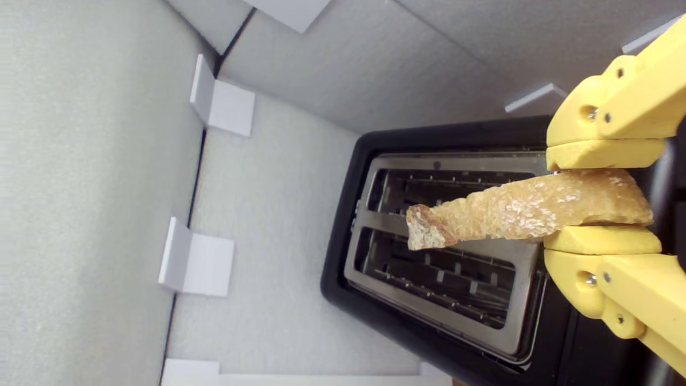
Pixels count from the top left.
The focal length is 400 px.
depth of the point at (302, 55): 20.2 inches
the point at (261, 323) depth from viewpoint: 19.6 inches
true distance the point at (118, 353) to the point at (36, 275): 4.2 inches
